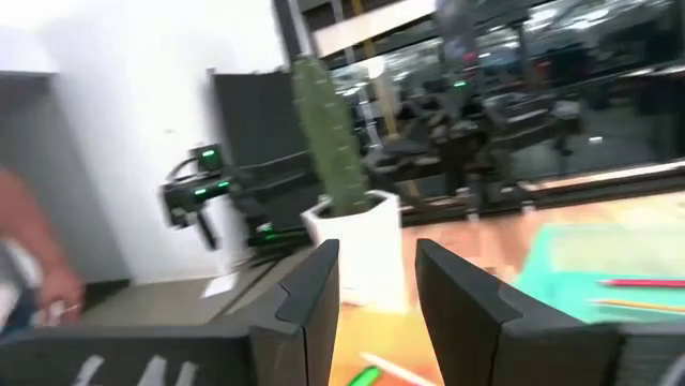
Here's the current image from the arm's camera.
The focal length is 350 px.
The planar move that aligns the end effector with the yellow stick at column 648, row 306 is 30.4 centimeters right and 18.3 centimeters down.
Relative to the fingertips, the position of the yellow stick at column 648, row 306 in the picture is lower.
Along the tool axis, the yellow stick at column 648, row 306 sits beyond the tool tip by 20.4 centimeters.
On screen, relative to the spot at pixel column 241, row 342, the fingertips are higher.
